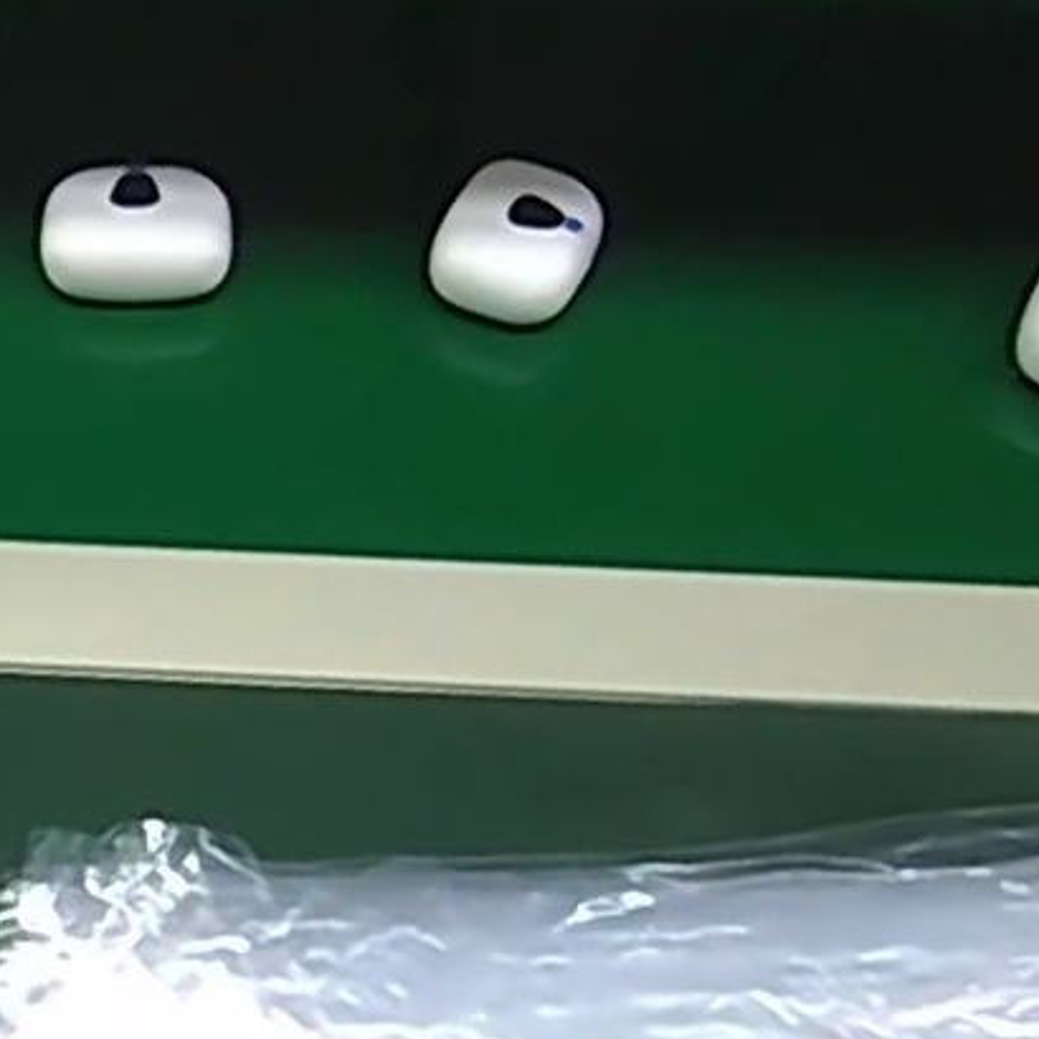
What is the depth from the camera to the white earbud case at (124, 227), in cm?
54.2
